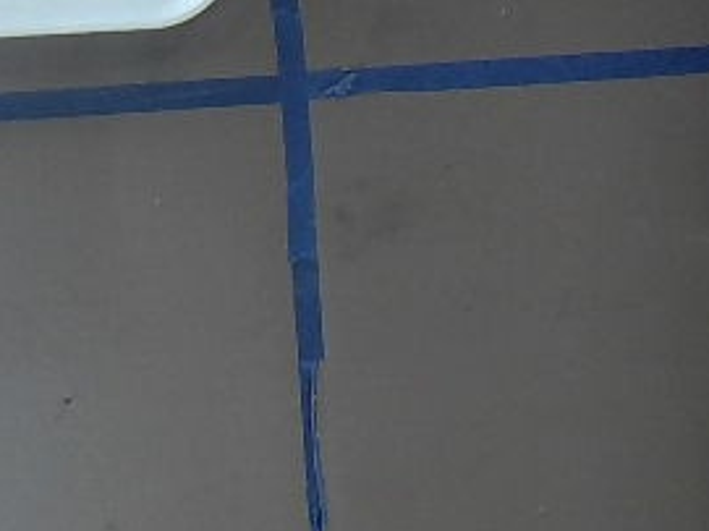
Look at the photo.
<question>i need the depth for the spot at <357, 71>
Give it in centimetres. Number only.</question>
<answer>44.7</answer>
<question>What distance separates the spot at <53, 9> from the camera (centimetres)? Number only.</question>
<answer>43.6</answer>
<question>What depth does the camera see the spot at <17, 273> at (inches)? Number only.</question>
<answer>17.7</answer>
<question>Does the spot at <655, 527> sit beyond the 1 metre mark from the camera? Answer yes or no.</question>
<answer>No</answer>
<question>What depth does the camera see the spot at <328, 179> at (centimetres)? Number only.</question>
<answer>45.1</answer>
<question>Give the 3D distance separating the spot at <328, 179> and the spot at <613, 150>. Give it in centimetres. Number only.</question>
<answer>10.6</answer>
